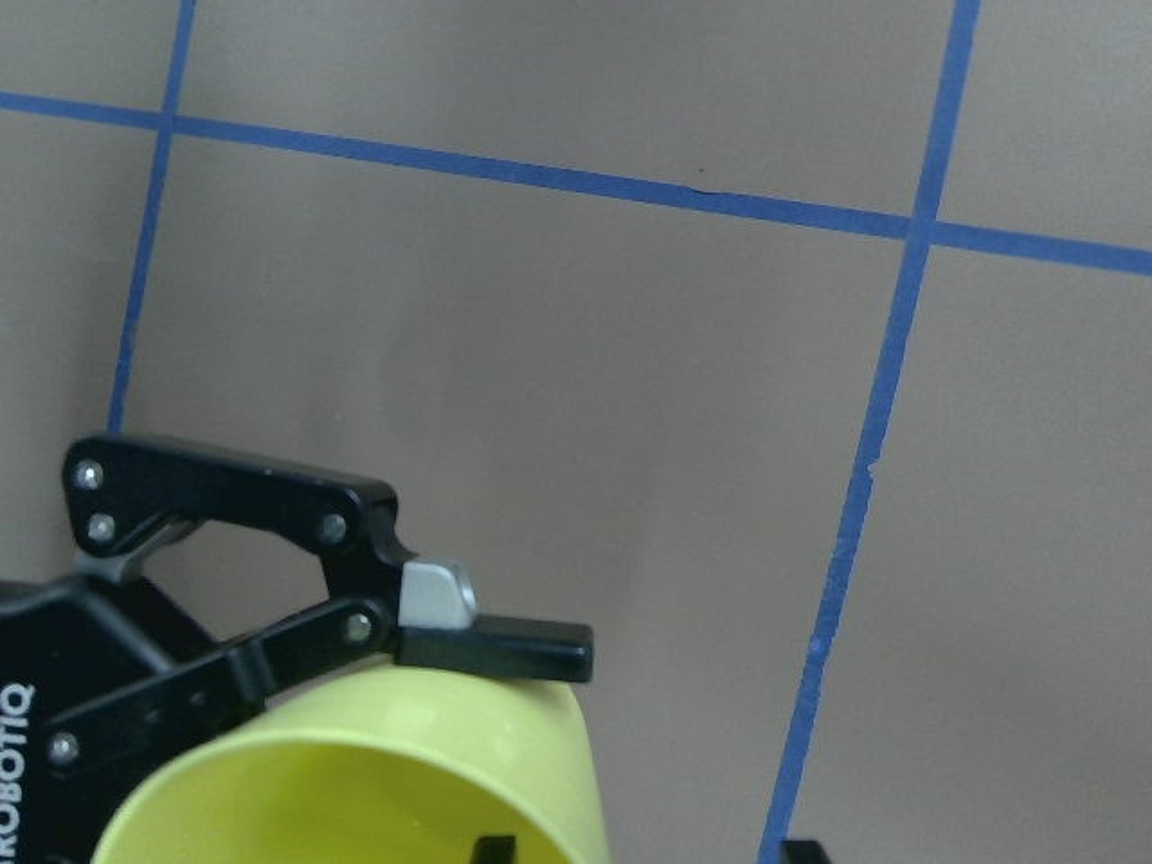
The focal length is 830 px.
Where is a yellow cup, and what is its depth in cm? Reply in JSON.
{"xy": [398, 801], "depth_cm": 18.9}
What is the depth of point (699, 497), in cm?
38.1
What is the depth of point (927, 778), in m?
0.35
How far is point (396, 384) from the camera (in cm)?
42.2
